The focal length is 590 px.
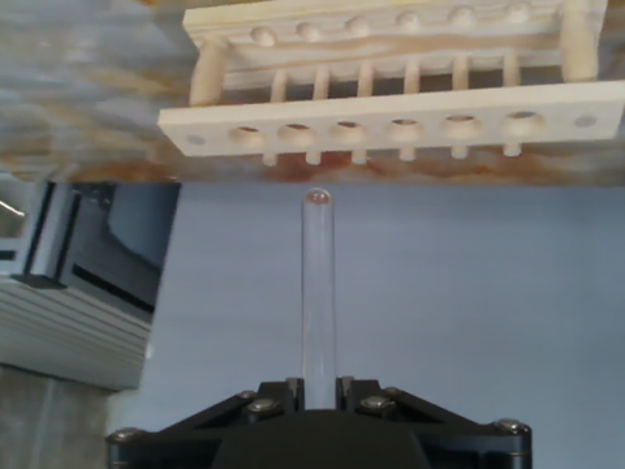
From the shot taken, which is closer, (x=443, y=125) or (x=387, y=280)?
(x=443, y=125)

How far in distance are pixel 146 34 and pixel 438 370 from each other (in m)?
0.440

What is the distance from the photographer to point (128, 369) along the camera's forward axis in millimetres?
1377

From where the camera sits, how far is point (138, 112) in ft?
1.570

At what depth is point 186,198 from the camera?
30.07 inches

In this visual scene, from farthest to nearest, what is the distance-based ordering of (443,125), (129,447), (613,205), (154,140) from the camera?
(613,205) → (154,140) → (443,125) → (129,447)

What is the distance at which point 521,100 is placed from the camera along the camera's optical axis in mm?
276

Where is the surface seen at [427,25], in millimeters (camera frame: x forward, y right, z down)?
(334, 66, -120)

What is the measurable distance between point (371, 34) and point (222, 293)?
17.00 inches

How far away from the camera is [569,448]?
1.891ft

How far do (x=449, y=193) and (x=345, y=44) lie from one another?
1.232ft

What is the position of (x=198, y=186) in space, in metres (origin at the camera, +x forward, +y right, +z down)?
(0.767, -0.148, -0.062)

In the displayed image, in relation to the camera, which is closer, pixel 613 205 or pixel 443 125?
pixel 443 125

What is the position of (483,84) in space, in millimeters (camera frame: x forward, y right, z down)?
(383, 113, -99)

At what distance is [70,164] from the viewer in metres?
0.580

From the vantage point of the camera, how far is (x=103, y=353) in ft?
3.857

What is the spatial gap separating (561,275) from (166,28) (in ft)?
1.579

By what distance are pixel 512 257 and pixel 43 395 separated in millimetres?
1465

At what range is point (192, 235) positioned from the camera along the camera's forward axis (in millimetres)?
743

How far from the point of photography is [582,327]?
2.011ft

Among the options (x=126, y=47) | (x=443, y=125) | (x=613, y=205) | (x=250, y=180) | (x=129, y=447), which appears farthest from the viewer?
(x=613, y=205)

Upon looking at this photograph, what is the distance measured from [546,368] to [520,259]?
12.0cm
